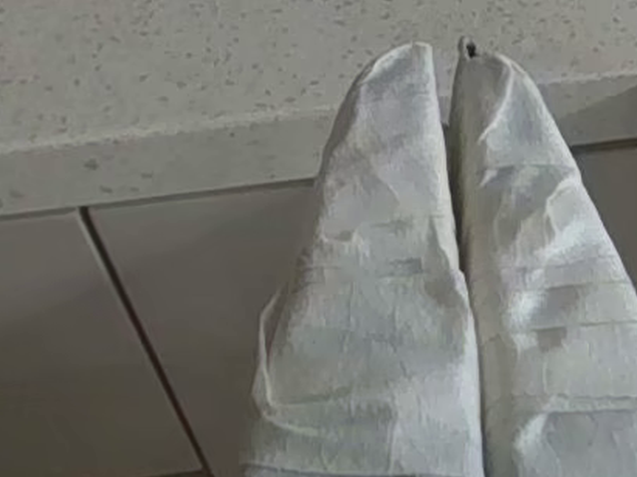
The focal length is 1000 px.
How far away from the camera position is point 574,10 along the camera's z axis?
1.122 feet

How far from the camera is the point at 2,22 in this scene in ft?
1.173

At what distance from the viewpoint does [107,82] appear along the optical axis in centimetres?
34.3

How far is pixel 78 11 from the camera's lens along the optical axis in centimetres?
35.8

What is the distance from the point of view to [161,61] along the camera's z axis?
34.5 cm

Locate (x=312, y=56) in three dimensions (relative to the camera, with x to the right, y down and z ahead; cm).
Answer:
(-0.2, -6.3, 34.1)

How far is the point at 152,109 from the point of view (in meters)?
0.338

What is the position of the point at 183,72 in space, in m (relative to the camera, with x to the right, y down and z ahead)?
(-0.046, -0.058, 0.343)

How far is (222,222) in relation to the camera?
0.376 metres

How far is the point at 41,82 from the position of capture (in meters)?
0.345

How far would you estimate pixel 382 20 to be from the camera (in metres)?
0.345
